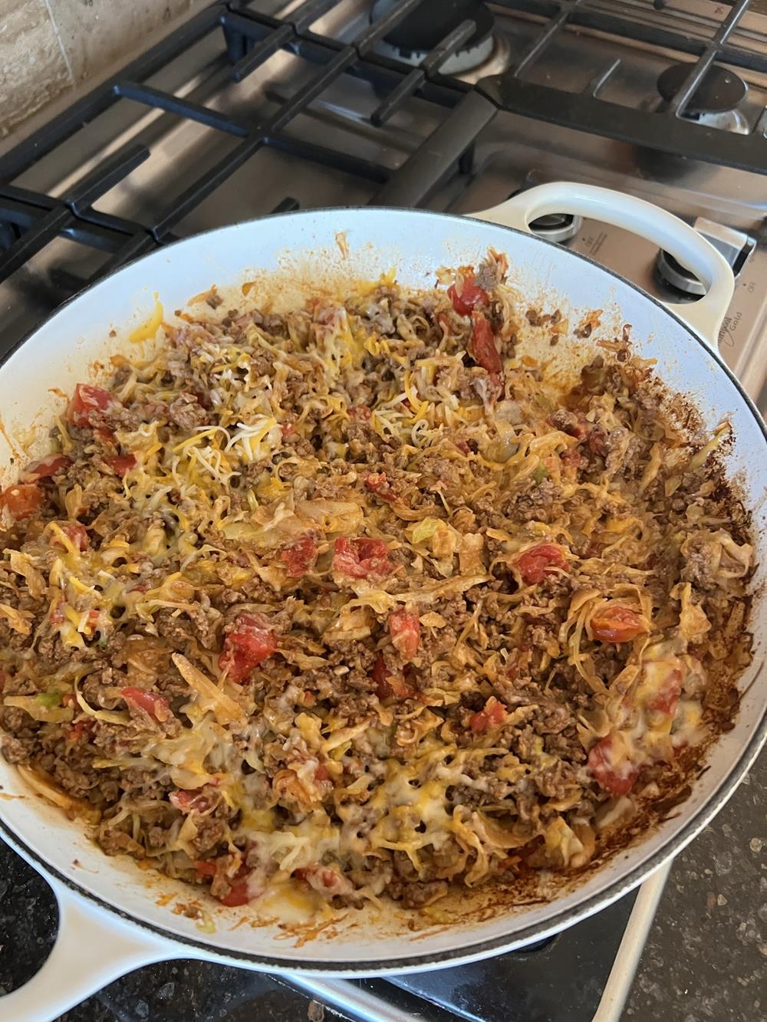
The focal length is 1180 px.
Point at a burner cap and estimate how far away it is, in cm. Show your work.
Position in the image: (707, 91)
Opposite edges: (658, 83), (745, 94)
Size in pixels = √((745 − 658)² + (94 − 83)²) = 88 px
Real size ≈ 5.3 cm
Depth = focal length × real size ÷ size in pixels = 1180 × 5.3 ÷ 88 = 71.1 cm
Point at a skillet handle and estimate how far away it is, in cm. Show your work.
Position in the image: (641, 226)
Opposite edges: (529, 189), (732, 291)
Size in pixels = √((732 − 529)² + (291 − 189)²) = 227 px
Real size ≈ 11.4 cm
Depth = focal length × real size ÷ size in pixels = 1180 × 11.4 ÷ 227 = 59.3 cm
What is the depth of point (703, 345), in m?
0.562
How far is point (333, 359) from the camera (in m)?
0.633
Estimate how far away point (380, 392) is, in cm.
62.9
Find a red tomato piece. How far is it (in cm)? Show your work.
Position in the image: (248, 646)
Opposite edges: (228, 675), (265, 616)
Size in pixels = √((265 − 228)² + (675 − 616)²) = 70 px
Real size ≈ 3.1 cm
Depth = focal length × real size ÷ size in pixels = 1180 × 3.1 ÷ 70 = 52.3 cm
